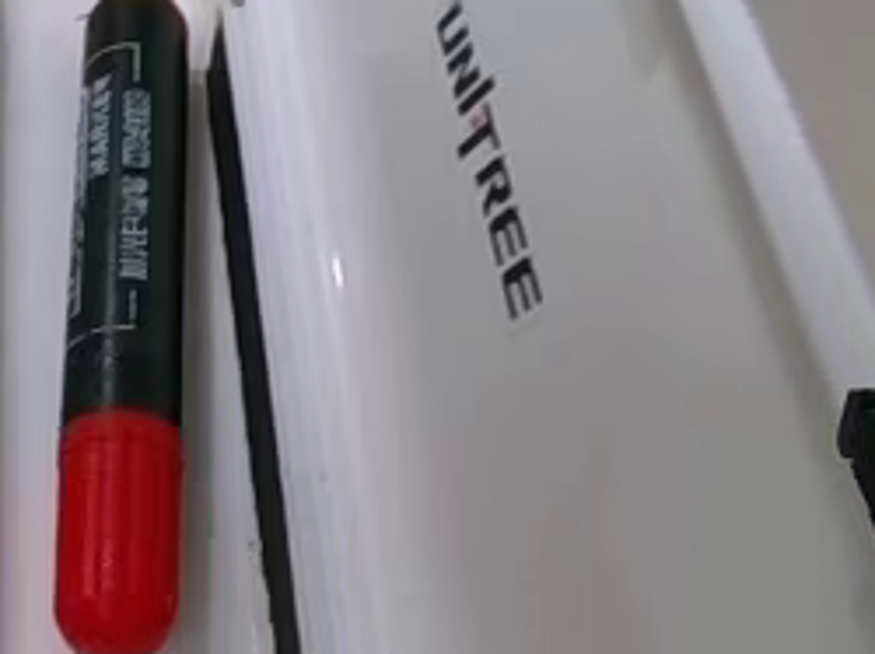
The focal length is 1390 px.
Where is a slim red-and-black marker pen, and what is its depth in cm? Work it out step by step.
Position in the image: (124, 351)
Edges: (66, 323), (178, 327)
Apparent span = sqrt((178 - 66)^2 + (327 - 323)^2) = 112 px
Physical span ≈ 1.7 cm
Distance = focal length * physical span / apparent span = 1390 * 1.7 / 112 = 21.1 cm
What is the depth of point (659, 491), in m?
0.134
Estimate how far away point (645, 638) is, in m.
0.133
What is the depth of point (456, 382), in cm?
17.6
